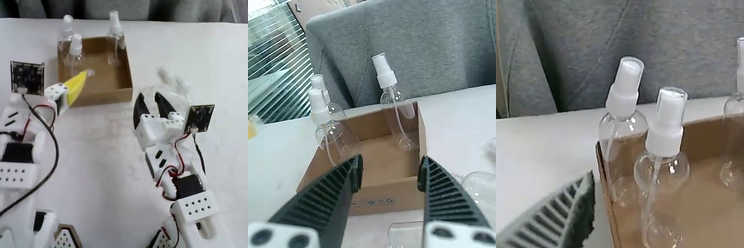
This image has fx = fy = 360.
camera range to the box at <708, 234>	33 cm
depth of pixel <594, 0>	42 cm
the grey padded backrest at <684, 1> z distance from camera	42 cm
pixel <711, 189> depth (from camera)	36 cm
